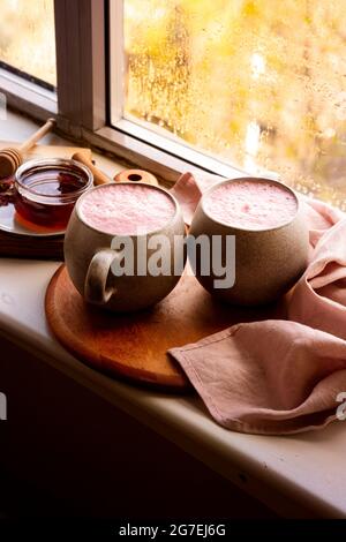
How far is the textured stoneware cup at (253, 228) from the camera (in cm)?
78.3
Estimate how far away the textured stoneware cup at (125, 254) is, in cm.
78.0
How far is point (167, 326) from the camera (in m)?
0.819
